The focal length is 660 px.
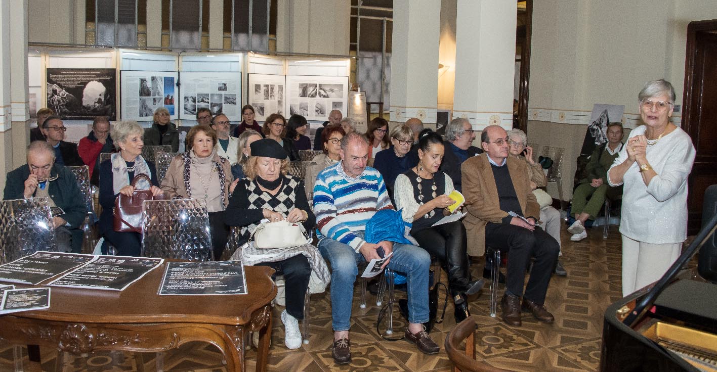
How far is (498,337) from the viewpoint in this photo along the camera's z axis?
479cm

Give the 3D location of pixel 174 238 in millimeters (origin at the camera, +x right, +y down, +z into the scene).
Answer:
(-1230, 351, 4410)

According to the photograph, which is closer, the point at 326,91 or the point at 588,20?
the point at 588,20

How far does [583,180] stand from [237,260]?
228 inches

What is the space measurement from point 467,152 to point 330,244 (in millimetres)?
2335

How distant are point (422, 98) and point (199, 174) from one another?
491 cm

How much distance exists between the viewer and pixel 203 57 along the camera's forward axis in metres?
11.4

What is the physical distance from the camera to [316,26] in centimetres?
1405

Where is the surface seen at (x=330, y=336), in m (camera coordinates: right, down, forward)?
(-0.20, 1.09, 4.73)

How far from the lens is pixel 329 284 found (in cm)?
602

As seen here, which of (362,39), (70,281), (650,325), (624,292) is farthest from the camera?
(362,39)

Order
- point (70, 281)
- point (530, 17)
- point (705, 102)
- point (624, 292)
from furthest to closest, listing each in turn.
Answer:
point (530, 17)
point (705, 102)
point (624, 292)
point (70, 281)

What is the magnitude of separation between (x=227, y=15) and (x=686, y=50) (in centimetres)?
894

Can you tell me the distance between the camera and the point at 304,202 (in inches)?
180

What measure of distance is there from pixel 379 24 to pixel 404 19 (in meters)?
6.83

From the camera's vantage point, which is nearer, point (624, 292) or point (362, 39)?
point (624, 292)

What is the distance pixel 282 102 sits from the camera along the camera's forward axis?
12109mm

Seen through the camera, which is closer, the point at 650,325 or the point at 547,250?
the point at 650,325

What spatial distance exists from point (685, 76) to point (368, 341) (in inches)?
248

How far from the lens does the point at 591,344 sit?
468cm

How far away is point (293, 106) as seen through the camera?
12.1 m

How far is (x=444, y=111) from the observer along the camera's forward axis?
12.1 meters

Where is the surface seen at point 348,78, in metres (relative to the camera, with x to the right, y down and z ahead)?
(-0.18, -1.97, 12.00)
